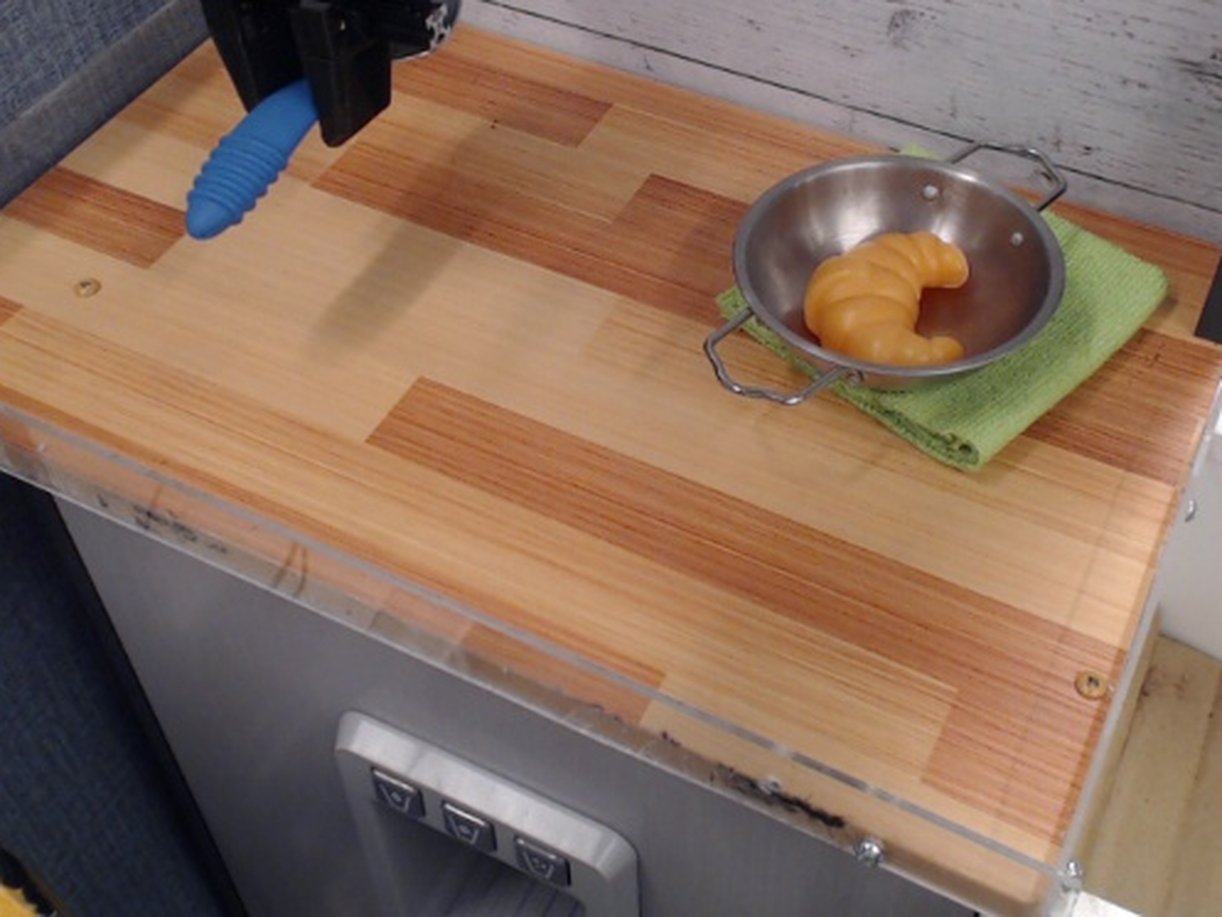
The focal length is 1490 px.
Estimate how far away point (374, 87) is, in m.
0.46
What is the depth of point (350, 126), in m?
0.45
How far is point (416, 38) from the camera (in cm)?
42.2
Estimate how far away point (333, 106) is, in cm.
44.3
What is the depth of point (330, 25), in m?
0.42
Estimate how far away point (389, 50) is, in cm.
45.1
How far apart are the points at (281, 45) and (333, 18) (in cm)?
4.7
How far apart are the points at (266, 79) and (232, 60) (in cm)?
1.2
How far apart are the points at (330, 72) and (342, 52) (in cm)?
0.9
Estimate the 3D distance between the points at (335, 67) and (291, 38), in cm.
4.1
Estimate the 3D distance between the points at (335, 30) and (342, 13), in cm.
0.5
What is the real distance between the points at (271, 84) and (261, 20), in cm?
2.1
